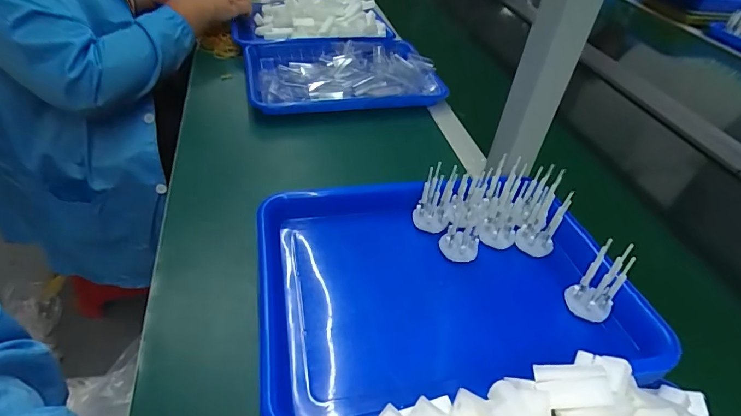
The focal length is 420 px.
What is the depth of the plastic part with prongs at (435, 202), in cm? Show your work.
Edge pixels: (455, 164), (429, 233)
True size ≈ 7.7 cm
Size in pixels = √((455 − 429)² + (233 − 164)²) = 74 px
Distance from the camera = focal length × true size / size in pixels = 420 × 7.7 / 74 = 43.7 cm
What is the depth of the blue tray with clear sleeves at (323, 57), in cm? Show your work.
Edge pixels: (247, 92), (444, 83)
True size ≈ 35.2 cm
Size in pixels = √((444 − 247)² + (92 − 83)²) = 197 px
Distance from the camera = focal length × true size / size in pixels = 420 × 35.2 / 197 = 75.0 cm
